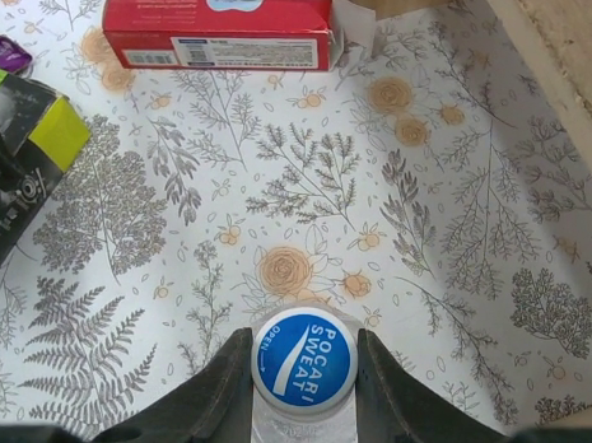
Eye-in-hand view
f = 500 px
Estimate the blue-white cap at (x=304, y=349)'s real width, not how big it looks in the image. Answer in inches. Just about 1 inch.
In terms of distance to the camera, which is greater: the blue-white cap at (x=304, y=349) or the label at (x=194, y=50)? The farther one is the label.
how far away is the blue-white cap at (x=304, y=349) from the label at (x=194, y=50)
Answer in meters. The distance is about 0.37 meters.
